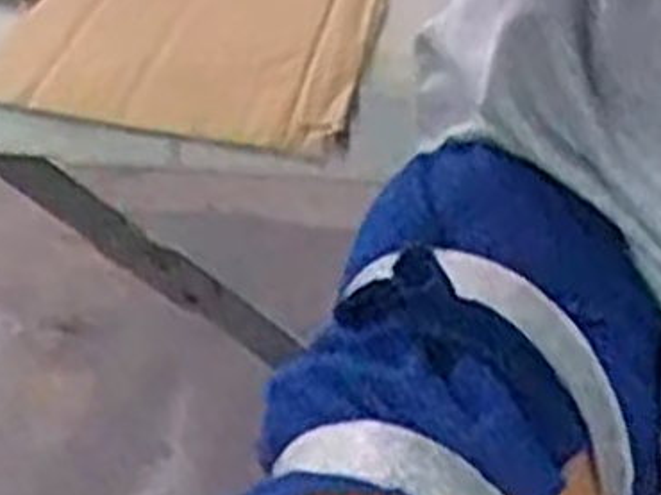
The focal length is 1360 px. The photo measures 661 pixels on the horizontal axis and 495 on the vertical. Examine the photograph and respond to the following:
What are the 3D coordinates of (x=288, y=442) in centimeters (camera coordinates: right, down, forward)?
(-1.0, 4.4, 31.1)

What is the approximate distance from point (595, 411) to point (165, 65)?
7.60 inches

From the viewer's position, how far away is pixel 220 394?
154.8 centimetres

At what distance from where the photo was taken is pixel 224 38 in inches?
18.12

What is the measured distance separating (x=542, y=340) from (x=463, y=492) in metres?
0.043

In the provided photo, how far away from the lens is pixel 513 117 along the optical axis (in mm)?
338

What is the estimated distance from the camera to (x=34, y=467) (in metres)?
1.438

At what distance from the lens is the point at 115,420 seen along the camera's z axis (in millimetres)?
1496

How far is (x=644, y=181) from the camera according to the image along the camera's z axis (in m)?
0.325

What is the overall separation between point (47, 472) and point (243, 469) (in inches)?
8.46

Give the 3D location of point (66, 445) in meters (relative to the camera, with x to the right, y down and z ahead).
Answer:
(-0.288, 0.217, 1.467)

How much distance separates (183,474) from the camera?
1.472m

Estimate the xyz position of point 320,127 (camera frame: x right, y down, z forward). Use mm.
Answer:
(-3, -36, 413)

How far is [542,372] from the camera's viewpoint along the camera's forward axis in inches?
11.92

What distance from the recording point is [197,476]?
147.3cm
